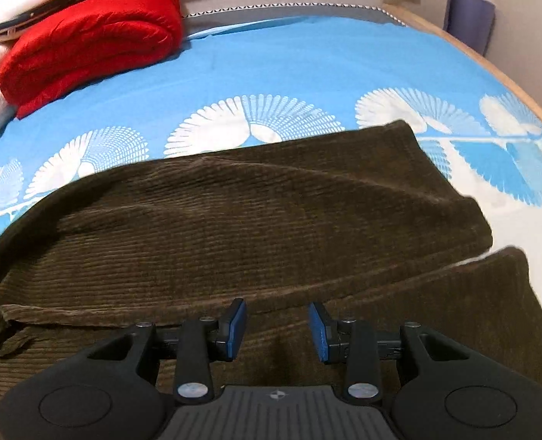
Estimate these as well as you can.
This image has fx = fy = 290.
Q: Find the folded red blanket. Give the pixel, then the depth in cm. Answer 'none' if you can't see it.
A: column 88, row 46, 50.4 cm
